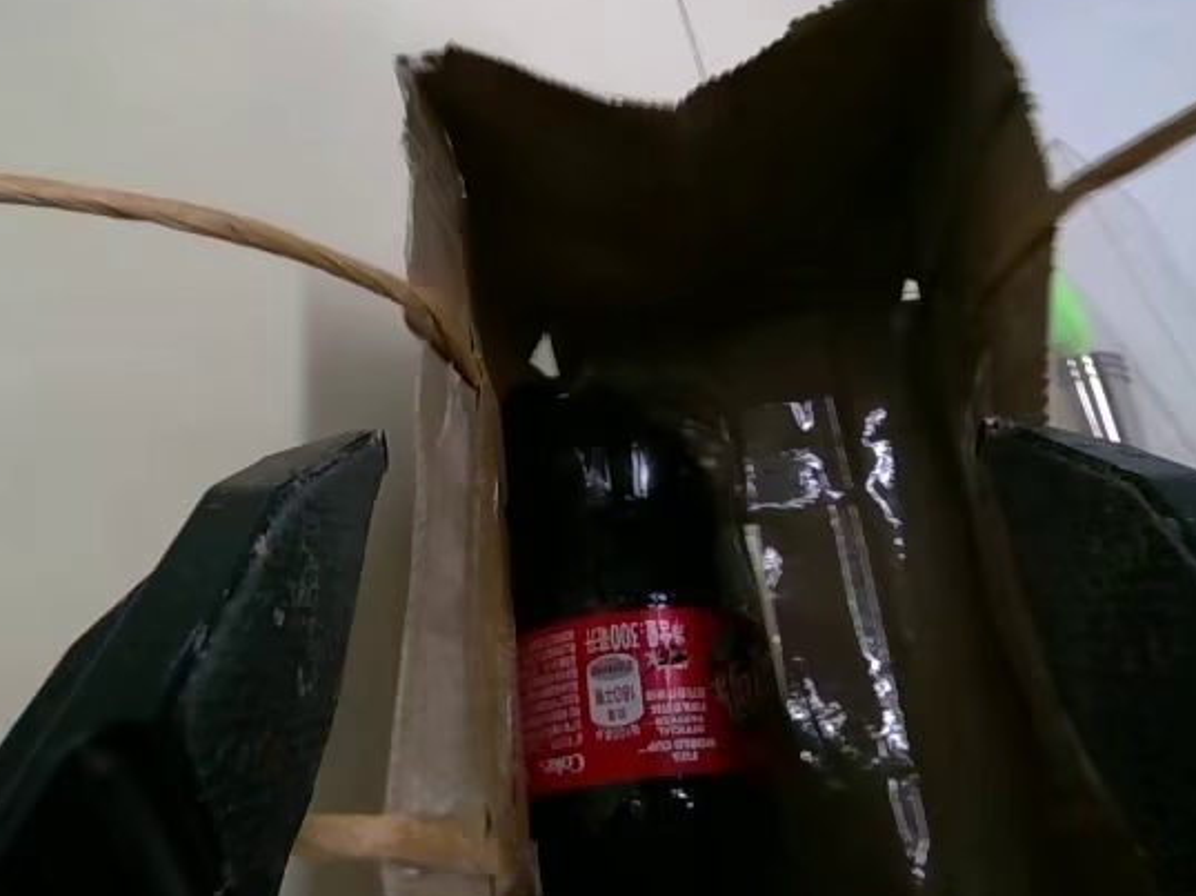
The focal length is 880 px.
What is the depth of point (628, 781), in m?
0.152
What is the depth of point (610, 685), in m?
0.160
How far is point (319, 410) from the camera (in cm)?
20.5
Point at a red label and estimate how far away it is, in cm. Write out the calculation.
Location: (628, 692)
Edges: (620, 613), (642, 778)
Size in pixels = sqrt((642 - 620)^2 + (778 - 613)^2) = 166 px
Real size ≈ 2.9 cm
Distance from the camera = focal length * real size / size in pixels = 880 * 2.9 / 166 = 15.4 cm
